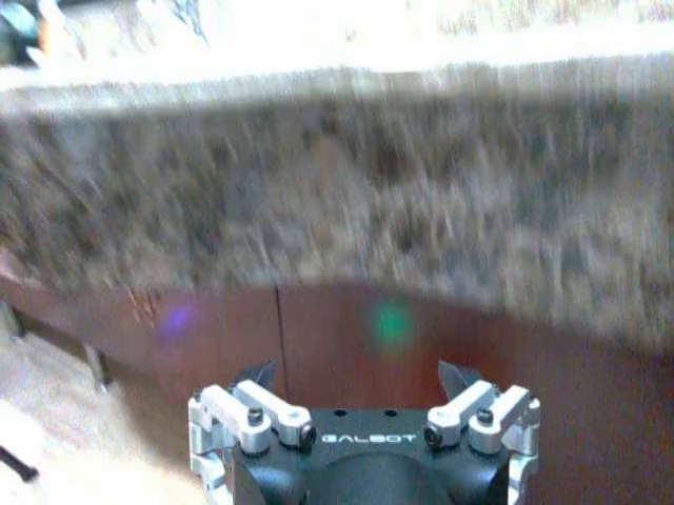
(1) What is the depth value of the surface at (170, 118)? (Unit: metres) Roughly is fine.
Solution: Around 0.40 metres.
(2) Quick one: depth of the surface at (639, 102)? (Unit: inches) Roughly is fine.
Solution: The surface at (639, 102) sits about 11 inches away.
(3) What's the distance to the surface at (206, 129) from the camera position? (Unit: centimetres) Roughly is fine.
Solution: The depth is 40 centimetres.
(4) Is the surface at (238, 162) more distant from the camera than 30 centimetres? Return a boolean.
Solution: True
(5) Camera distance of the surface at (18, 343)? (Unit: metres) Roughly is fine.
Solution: Looks like 1.45 metres.
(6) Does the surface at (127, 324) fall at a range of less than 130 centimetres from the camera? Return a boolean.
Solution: True
